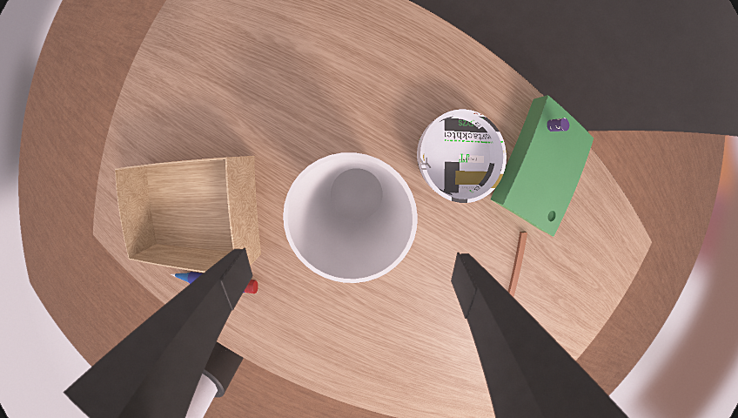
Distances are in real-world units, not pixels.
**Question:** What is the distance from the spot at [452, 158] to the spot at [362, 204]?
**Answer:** approximately 106 millimeters

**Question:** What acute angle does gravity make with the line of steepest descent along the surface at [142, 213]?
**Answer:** approximately 0°

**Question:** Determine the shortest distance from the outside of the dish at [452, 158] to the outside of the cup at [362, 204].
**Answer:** approximately 34 millimeters

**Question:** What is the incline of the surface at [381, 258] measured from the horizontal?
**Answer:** approximately 83°

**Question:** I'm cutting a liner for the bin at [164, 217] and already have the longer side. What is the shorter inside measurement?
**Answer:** approximately 110 millimeters

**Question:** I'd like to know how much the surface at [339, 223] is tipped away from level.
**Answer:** approximately 83°

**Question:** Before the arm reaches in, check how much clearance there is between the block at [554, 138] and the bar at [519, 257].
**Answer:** approximately 11 millimeters

